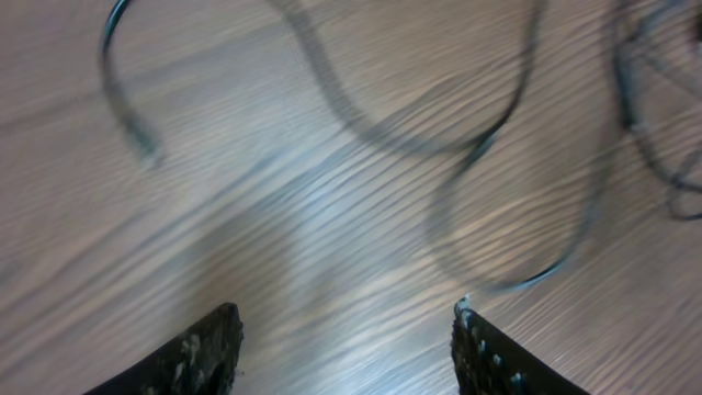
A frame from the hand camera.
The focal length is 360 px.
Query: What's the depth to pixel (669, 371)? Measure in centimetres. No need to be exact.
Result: 33 centimeters.
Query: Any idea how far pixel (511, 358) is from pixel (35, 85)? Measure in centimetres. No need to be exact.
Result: 32 centimeters.
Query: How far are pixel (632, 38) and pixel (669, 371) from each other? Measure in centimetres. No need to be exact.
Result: 32 centimeters.
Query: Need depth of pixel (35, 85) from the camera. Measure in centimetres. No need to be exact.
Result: 24 centimeters.
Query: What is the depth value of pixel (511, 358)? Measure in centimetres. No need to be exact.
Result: 7 centimeters.
